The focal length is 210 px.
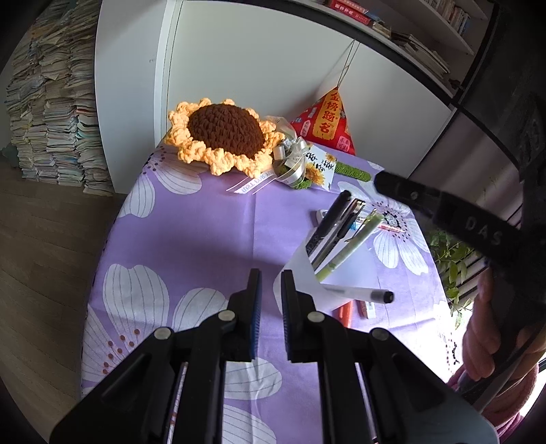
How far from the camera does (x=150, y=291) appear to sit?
0.609 feet

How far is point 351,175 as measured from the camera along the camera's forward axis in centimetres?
43.4

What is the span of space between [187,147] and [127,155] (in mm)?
536

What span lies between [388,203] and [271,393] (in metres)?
0.441

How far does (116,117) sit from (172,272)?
61.8 centimetres

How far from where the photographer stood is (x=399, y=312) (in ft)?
0.861

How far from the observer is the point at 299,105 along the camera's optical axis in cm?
59.1

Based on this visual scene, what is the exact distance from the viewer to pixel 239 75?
1.635ft

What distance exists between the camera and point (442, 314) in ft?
0.927

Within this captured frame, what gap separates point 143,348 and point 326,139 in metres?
0.577

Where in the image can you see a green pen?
(351, 248)

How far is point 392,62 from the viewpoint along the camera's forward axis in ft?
1.465

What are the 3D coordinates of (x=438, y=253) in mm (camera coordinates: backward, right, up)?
(-553, 564, -105)

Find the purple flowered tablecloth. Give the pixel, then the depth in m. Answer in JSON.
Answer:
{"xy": [212, 232], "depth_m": 0.256}

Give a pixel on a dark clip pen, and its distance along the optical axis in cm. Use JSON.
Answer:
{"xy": [343, 227], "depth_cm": 16.0}

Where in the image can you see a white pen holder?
[345,273]

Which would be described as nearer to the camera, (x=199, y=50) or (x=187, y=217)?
(x=187, y=217)

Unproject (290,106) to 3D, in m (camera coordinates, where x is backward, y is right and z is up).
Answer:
(-0.595, 0.051, 0.372)

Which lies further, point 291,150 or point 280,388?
point 291,150

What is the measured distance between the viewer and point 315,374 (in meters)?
0.183

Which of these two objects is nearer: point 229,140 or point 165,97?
point 229,140
